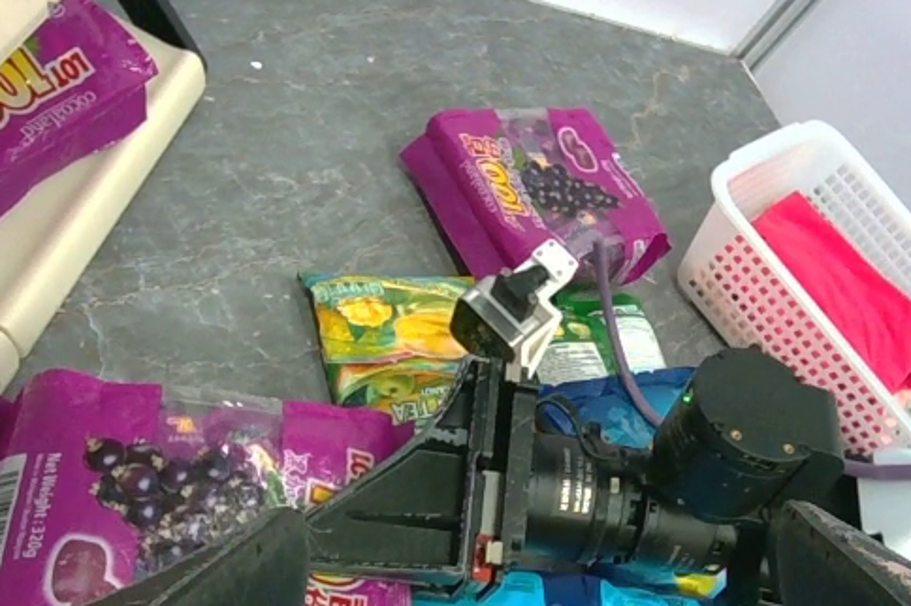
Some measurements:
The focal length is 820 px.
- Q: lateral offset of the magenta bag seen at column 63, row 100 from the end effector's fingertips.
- 22.8 centimetres left
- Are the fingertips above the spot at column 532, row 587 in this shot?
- yes
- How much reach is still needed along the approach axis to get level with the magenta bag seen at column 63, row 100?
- 28.2 centimetres
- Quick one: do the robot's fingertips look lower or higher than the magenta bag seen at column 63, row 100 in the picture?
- lower
